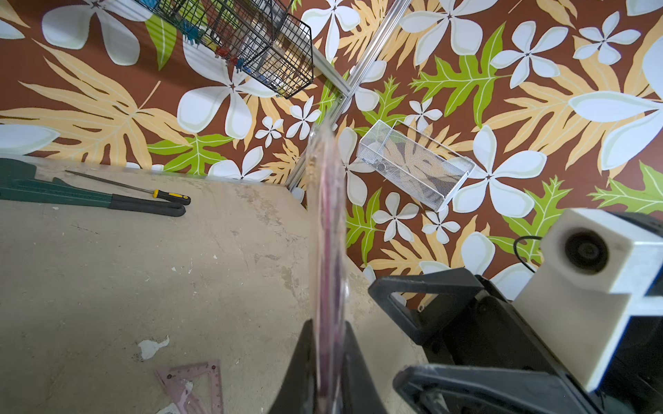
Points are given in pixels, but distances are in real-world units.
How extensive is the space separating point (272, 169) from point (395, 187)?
42.4 cm

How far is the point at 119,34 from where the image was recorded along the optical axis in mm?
358

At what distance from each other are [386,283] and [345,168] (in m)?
0.71

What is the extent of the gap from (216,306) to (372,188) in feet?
1.86

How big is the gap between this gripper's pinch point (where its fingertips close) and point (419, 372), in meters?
0.04

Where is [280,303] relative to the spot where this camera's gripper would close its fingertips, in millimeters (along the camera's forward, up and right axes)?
(331, -121, -89)

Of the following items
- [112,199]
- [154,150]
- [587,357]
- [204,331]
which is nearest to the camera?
[587,357]

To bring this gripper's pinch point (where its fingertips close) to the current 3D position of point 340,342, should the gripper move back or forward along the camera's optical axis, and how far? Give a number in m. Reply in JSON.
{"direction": "back", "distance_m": 0.026}

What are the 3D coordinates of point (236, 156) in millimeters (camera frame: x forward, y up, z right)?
(669, 128, -267)

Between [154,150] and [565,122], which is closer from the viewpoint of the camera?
[154,150]

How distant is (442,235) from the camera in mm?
670

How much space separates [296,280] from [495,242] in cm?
52.1

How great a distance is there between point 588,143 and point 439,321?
646mm

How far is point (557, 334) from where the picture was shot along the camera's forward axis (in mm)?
133

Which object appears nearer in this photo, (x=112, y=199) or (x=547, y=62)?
(x=112, y=199)

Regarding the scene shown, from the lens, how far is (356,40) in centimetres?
71.1

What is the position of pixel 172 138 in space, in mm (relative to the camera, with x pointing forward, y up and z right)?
(511, 134, -346)

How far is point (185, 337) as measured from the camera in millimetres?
290

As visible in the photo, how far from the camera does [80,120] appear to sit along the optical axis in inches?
15.29

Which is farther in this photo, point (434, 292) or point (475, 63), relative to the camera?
point (475, 63)

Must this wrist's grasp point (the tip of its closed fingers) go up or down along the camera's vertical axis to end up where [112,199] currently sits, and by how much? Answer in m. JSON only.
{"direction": "up", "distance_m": 0.057}

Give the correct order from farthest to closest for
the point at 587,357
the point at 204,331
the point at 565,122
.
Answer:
the point at 565,122, the point at 204,331, the point at 587,357

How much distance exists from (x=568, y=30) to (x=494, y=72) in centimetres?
15.0

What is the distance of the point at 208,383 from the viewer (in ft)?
0.88

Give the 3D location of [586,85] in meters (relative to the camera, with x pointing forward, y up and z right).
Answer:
(0.520, 0.249, 0.578)

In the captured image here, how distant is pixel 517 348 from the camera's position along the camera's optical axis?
0.13m

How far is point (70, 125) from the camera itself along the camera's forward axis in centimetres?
38.3
